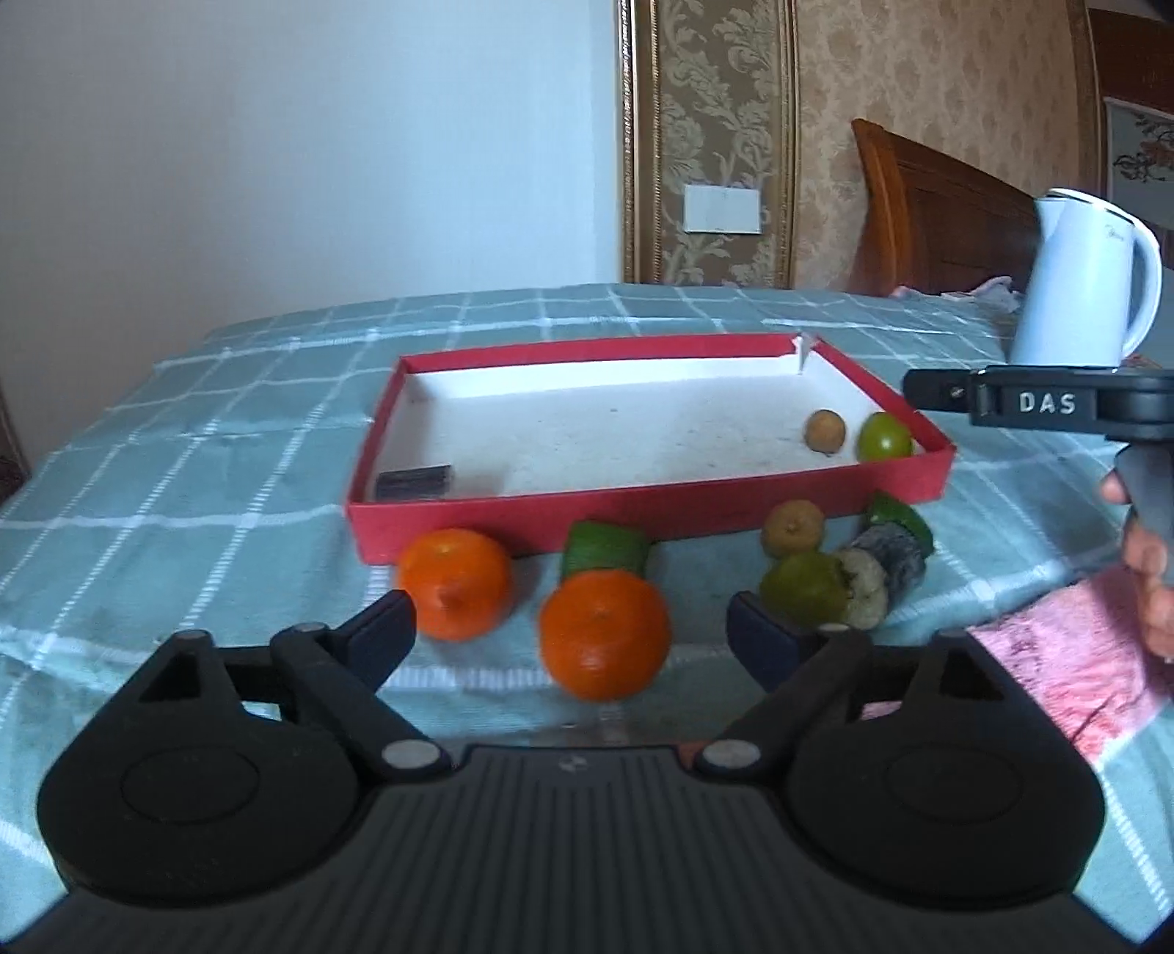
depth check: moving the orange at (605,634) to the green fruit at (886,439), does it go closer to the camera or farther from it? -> Farther
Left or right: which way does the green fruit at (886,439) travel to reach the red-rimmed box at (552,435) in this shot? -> Left
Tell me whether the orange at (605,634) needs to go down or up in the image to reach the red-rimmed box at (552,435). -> Up
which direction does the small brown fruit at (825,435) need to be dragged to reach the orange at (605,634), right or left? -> Left
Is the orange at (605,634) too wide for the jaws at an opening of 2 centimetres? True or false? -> True
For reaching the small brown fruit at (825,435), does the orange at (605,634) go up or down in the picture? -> Up
